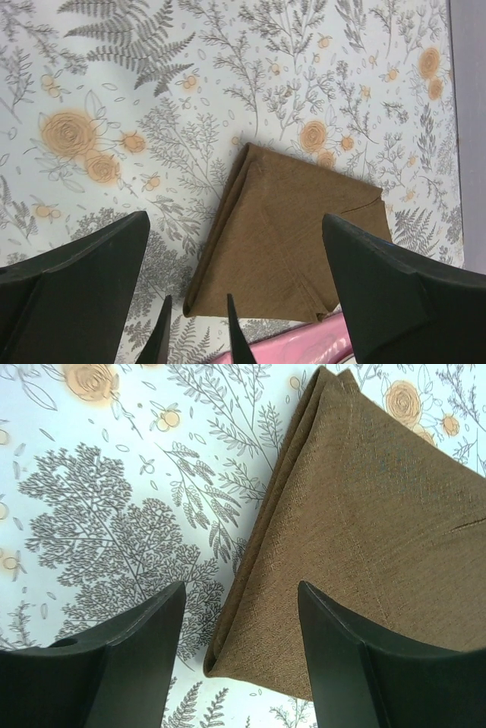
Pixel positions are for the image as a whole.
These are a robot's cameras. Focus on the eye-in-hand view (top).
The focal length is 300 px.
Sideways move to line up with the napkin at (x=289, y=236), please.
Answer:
Right 6.9 cm.
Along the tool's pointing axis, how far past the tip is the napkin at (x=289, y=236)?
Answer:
11.9 cm.
